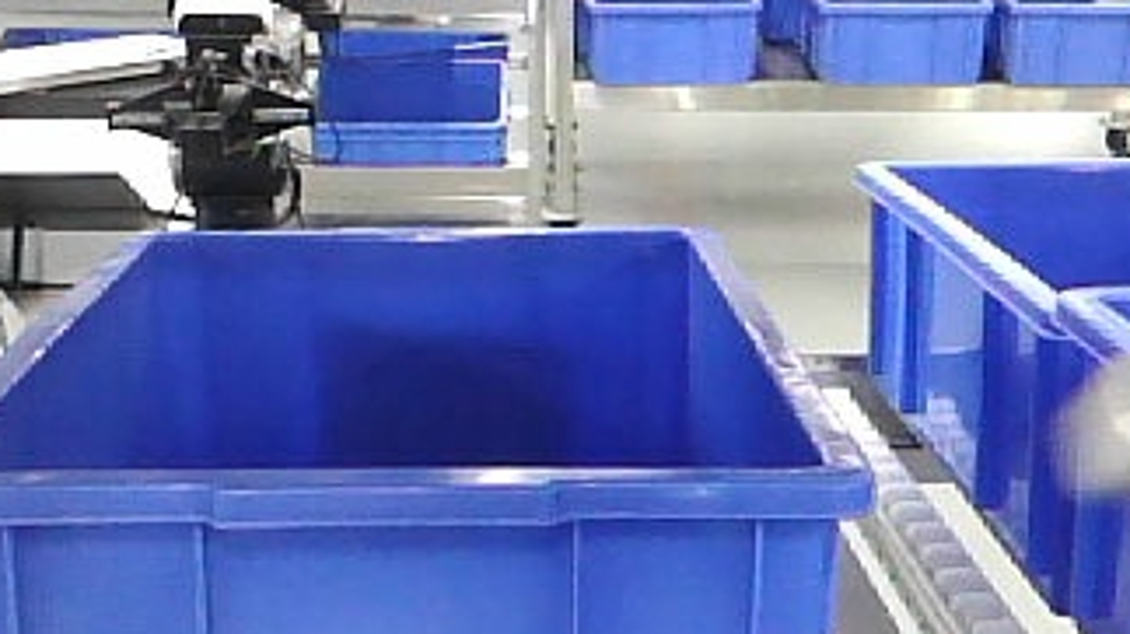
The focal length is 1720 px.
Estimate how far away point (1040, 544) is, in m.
0.920
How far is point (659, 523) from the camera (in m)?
0.621
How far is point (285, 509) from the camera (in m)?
0.602
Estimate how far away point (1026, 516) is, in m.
0.940
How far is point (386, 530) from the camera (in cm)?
62.3
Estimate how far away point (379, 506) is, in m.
0.603
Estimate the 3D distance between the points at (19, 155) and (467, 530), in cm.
136.7
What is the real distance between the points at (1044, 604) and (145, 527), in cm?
51.5
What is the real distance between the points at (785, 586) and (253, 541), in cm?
19.5
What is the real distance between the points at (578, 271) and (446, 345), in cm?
9.3
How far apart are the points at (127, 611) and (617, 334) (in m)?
0.492
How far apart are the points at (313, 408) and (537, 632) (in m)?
0.460
